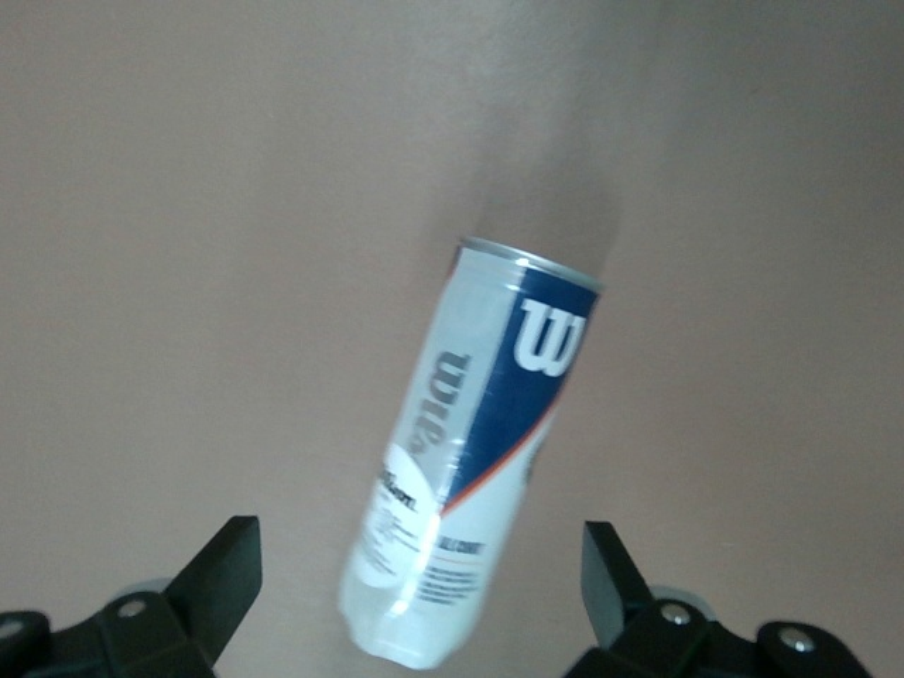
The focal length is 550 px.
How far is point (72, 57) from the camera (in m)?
0.31
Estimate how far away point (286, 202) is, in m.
0.31
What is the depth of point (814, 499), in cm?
31.8
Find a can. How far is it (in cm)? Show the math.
Pixel: (513, 311)
Edges: (392, 432), (526, 481)
Apparent size = √((526 - 392)² + (481 - 432)²) = 143 px
Actual size ≈ 6.9 cm
Distance from the camera = focal length × actual size / apparent size = 550 × 6.9 / 143 = 26.5 cm
